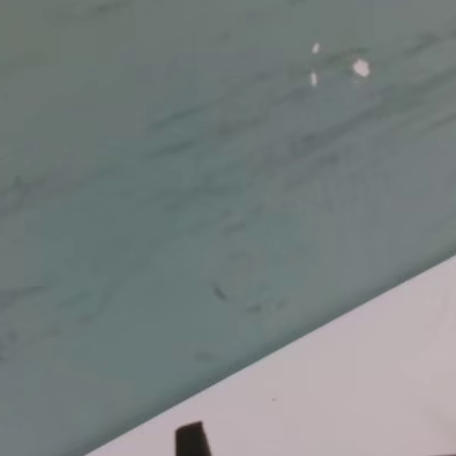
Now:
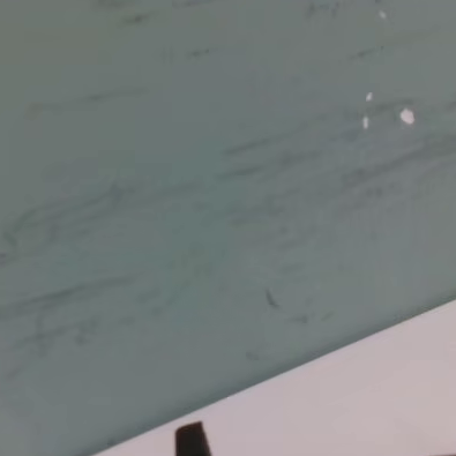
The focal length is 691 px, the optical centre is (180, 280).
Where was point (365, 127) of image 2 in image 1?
[313, 84]
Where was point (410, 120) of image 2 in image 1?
[365, 72]
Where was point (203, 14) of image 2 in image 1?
out of view
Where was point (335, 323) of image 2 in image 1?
[294, 311]
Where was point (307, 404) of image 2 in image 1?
[267, 410]
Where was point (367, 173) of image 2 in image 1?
[319, 138]
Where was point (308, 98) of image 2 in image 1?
[244, 54]
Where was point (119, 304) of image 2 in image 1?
[40, 313]
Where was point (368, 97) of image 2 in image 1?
[314, 49]
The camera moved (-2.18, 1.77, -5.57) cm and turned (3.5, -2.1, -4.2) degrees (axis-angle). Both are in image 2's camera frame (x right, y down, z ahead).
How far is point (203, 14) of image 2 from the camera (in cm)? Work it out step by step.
Same point in image 1: out of view, so can't triangulate
Estimated depth ≈ 34.7 cm
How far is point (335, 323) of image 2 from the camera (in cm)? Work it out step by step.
Same point in image 1: (294, 311)
Lens distortion: small
Without the rotation = (294, 311) rotated by (-3.5, 2.1, 4.2) degrees = (317, 363)
Parallax in y = 363 − 323 = 40 px
Pixels from centre = 363 − 280 = 83 px
Depth = (focal length × move down − pixels from centre × move ahead) ÷ parallax = (691 × 1.77 − 83 × (-5.57)) ÷ 40 = (1223.07 − (-462.31)) ÷ 40 = 1685.38 ÷ 40 = 42.1 cm
